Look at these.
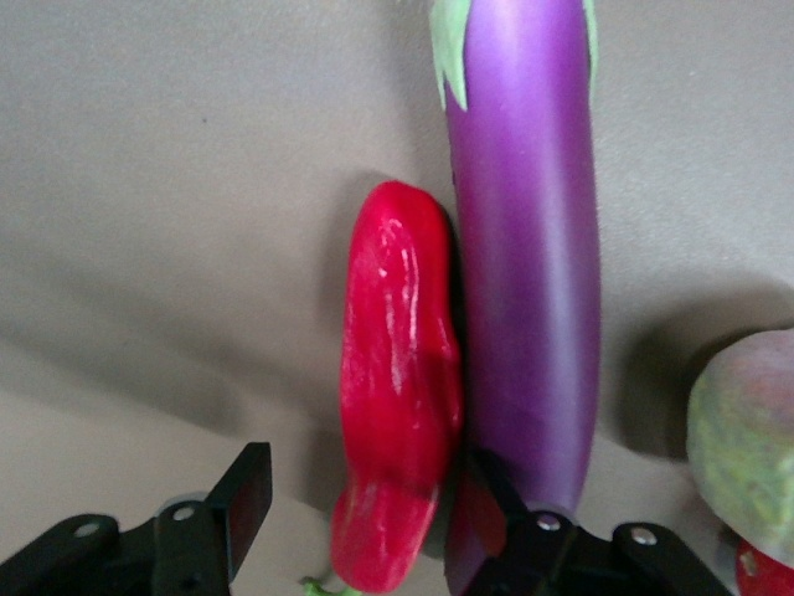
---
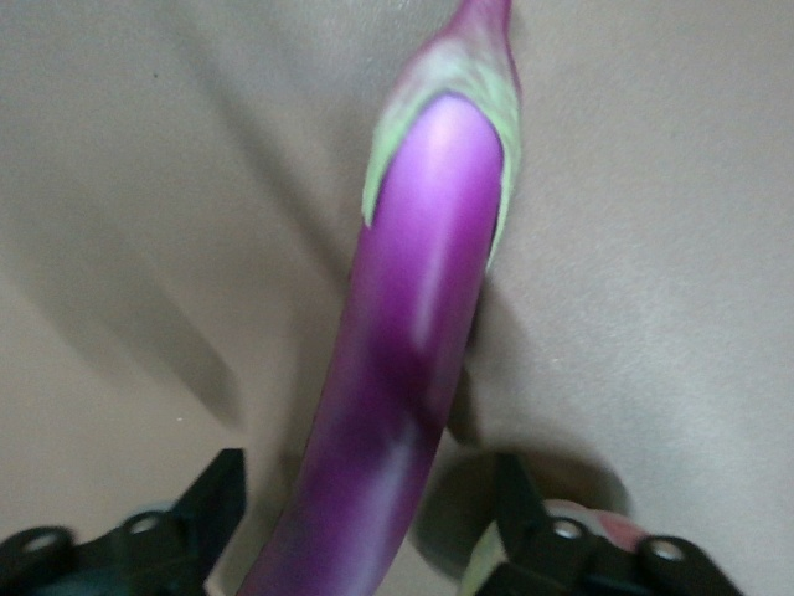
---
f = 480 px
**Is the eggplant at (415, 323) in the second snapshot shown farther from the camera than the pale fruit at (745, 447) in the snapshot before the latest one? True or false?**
false

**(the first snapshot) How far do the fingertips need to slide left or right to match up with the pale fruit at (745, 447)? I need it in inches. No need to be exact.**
4 right

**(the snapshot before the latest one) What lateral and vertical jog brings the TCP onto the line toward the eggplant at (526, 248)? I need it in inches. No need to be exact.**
2 right, 3 up

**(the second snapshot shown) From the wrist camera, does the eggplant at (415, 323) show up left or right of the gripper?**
right

